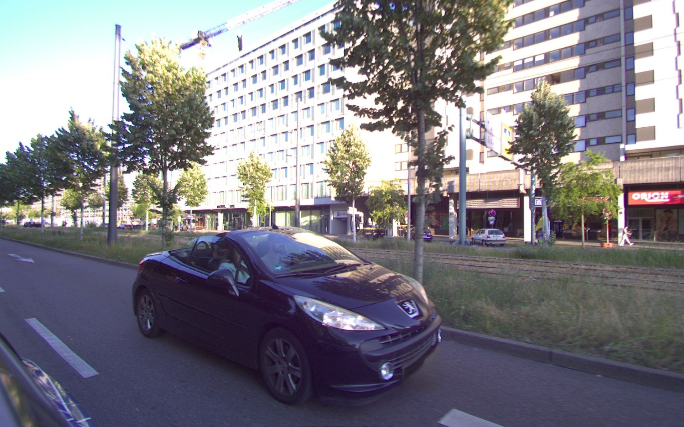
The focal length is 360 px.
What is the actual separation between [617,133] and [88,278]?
48449 mm

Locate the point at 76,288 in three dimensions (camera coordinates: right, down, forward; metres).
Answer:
(-5.56, 1.59, 7.60)

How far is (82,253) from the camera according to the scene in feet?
47.9

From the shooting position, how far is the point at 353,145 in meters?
20.9

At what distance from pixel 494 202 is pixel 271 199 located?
114 ft

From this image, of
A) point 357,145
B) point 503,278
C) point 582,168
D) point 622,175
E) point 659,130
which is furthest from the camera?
point 659,130

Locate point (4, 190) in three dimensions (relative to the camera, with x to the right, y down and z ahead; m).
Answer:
(-29.81, -1.87, 31.84)

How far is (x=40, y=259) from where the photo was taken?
13991 mm

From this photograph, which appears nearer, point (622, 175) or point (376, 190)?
point (622, 175)

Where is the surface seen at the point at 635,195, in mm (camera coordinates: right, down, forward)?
(24213, -1361, 28802)

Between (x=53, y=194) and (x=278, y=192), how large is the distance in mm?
34142

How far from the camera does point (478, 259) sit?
1306 centimetres

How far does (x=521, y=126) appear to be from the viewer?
50.2 ft

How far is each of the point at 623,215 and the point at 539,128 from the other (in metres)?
21.2

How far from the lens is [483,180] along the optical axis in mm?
35027

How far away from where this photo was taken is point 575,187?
2575 cm

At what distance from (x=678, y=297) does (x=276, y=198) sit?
54493mm

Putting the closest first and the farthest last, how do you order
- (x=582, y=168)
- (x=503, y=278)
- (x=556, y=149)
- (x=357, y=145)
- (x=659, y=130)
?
(x=503, y=278) → (x=556, y=149) → (x=357, y=145) → (x=582, y=168) → (x=659, y=130)

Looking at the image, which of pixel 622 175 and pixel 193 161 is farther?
pixel 622 175

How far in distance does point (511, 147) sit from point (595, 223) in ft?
87.0

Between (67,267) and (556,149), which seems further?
(556,149)

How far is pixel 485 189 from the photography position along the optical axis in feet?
115

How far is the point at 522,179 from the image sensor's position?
108ft
